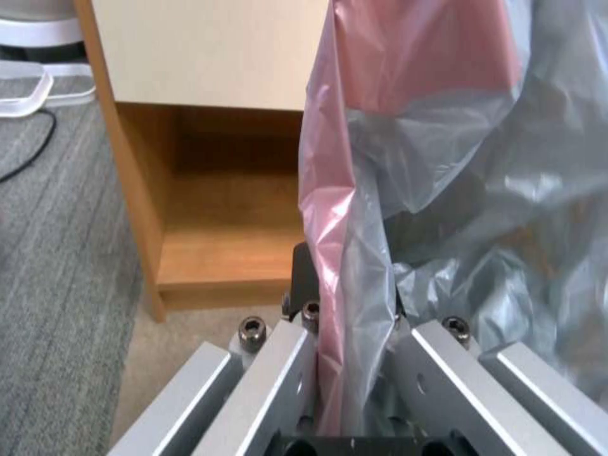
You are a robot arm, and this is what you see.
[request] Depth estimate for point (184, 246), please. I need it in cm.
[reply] 46.8
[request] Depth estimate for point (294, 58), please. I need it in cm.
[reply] 28.4
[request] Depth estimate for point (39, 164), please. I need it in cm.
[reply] 62.6
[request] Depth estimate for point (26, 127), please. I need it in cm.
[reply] 68.0
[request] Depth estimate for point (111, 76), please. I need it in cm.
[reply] 26.5
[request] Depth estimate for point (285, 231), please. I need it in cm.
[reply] 51.7
